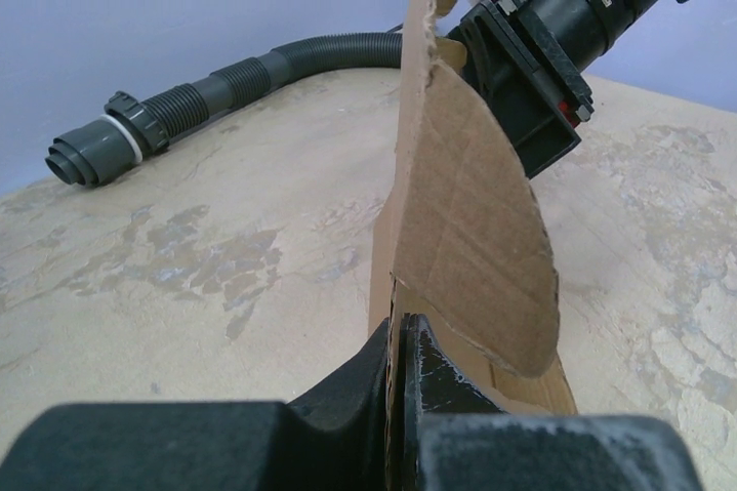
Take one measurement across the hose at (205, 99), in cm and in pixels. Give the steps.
Physical span ~ 43.2 cm
Opposite edges: (46, 163), (377, 32)
Span in pixels = sqrt((377 - 46)**2 + (163 - 32)**2) = 356 px
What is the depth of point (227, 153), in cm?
48.8
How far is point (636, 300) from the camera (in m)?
0.330
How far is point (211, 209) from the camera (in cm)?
41.7
